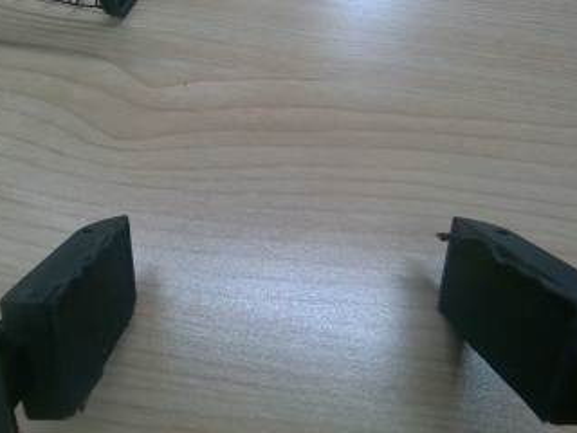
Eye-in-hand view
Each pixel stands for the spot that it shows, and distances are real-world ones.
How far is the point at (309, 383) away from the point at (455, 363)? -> Just about 3.7 centimetres.
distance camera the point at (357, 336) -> Close to 10.1 centimetres.
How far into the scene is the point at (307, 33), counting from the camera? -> About 15.5 centimetres.
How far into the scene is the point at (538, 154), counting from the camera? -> That's 13.4 centimetres.
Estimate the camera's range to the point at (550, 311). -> 6.6 centimetres.
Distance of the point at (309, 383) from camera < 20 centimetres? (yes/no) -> Yes.
